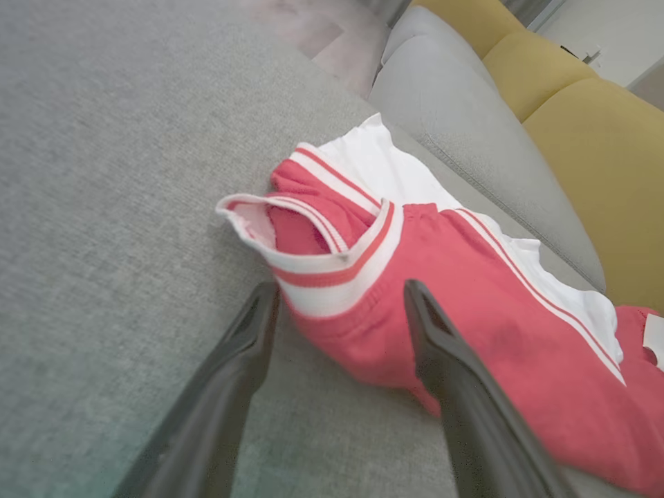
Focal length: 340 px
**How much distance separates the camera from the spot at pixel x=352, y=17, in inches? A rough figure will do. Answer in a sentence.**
The distance between the lens and the spot at pixel x=352, y=17 is 93 in.

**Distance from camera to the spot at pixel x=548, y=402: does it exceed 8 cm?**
Yes

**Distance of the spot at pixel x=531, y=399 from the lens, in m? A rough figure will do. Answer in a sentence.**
From the viewpoint of this photo, the spot at pixel x=531, y=399 is 0.15 m away.

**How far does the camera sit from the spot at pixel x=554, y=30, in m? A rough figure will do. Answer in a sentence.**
The spot at pixel x=554, y=30 has a depth from the camera of 2.36 m.

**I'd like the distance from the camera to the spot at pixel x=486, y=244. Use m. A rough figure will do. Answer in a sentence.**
From the lens, the spot at pixel x=486, y=244 is about 0.20 m away.

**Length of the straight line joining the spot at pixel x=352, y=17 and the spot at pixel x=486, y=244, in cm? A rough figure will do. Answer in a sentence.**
The distance separating the spot at pixel x=352, y=17 and the spot at pixel x=486, y=244 is roughly 267 cm.

